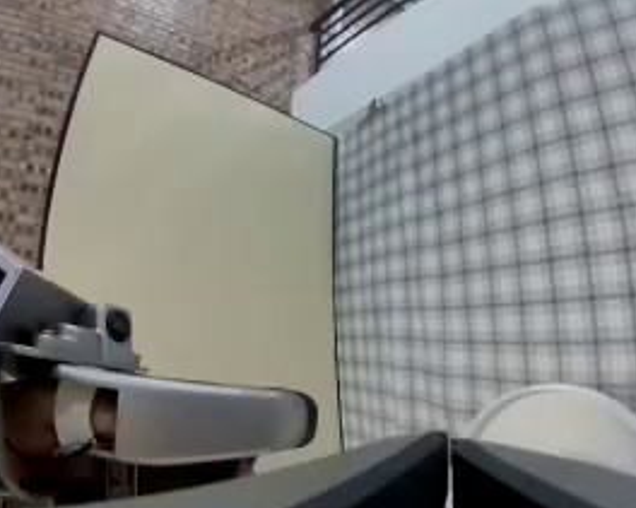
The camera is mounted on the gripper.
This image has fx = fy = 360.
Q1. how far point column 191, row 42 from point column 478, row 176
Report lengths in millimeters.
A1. 2842 millimeters

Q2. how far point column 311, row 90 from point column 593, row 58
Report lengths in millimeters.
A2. 2523 millimeters

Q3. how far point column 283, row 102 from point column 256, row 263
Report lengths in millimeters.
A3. 2472 millimeters

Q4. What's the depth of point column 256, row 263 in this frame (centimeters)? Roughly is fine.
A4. 116 centimeters

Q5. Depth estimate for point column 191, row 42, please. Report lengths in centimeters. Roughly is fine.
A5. 276 centimeters

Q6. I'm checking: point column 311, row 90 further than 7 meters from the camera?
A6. nope

